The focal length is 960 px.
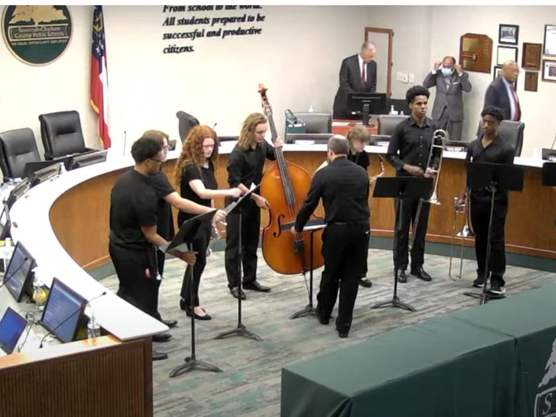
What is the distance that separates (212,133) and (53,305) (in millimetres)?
2424

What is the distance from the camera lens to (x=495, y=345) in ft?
15.7

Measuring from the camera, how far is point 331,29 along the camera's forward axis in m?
13.9

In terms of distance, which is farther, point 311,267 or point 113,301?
point 311,267

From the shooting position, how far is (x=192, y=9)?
1212 centimetres

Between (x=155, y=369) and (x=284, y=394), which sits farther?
(x=155, y=369)

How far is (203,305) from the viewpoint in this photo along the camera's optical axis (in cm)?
778

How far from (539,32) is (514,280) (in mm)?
4704

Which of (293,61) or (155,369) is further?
(293,61)

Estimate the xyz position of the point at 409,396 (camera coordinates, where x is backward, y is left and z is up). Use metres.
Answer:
(-4.42, -0.60, -0.86)

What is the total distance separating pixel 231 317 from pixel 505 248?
9.57 feet

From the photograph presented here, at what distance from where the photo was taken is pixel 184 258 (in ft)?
20.1

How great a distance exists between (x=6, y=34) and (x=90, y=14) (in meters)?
1.10

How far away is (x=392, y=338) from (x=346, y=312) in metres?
2.21

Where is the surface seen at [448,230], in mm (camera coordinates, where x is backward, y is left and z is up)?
(-9361, -1657, -219)

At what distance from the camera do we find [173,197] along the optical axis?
632 centimetres

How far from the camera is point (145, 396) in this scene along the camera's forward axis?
448cm

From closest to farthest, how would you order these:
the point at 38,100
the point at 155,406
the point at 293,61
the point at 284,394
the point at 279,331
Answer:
the point at 284,394
the point at 155,406
the point at 279,331
the point at 38,100
the point at 293,61

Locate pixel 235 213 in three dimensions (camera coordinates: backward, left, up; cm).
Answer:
(-734, 33, -4)

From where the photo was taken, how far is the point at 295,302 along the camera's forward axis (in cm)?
790

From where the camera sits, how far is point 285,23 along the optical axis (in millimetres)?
13266

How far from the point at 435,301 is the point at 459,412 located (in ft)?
11.2

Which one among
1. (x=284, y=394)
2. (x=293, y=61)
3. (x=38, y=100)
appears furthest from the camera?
(x=293, y=61)
